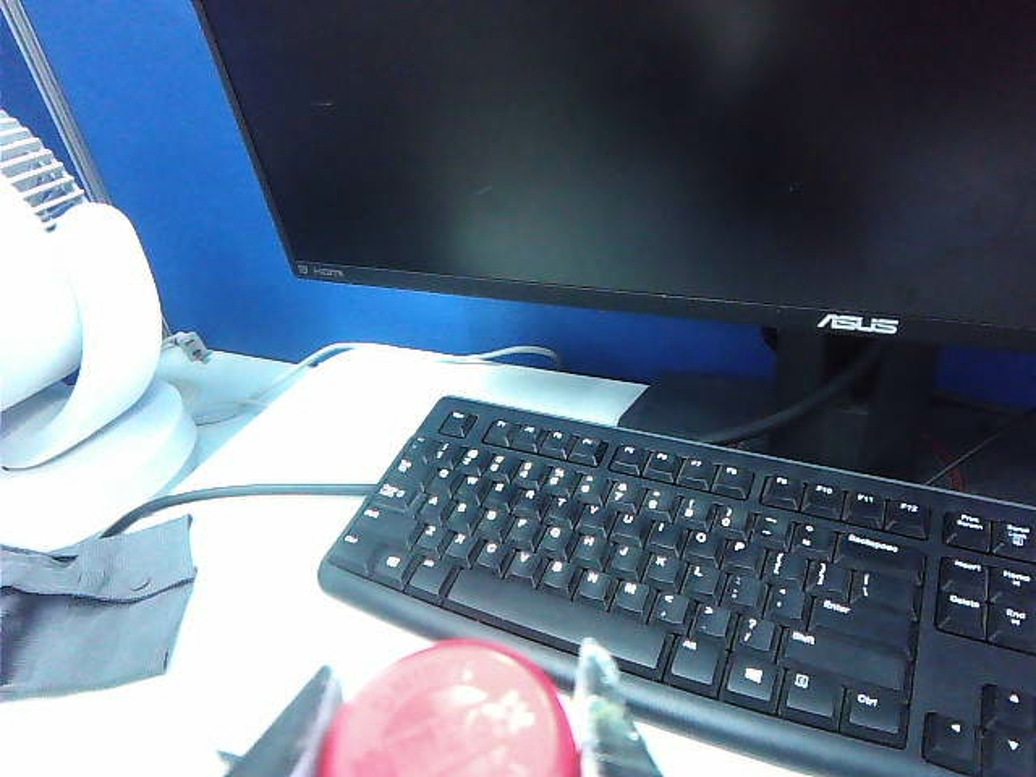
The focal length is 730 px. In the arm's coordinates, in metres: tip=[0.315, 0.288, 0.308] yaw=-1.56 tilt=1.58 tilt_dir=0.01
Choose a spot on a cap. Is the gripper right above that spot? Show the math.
Cap: pixel (445, 716)
Where the gripper would land: (458, 672)
Gap right in the image ≈ 0.000 m
Gap up in the image ≈ -0.007 m
Image right, in the arm's axes = (cos(yaw), sin(yaw)) = (cos(-1.56), sin(-1.56)) = (0.011, -1.000)
Image up, in the arm's axes = (-sin(yaw), cos(yaw)) = (1.000, 0.011)
Move = gap right × image right + gap up × image up = 0.000 × (0.011, -1.000) + (-0.007) × (1.000, 0.011) = (-0.007, 0.000) m
Target = tip + move = (0.315, 0.288) + (-0.007, 0.000) = (0.308, 0.288) m
Length of the move = √((-0.007)² + 0.000²) = 0.007 m
Lined up (within 0.02 m)? 0.007 < 0.02, so yes
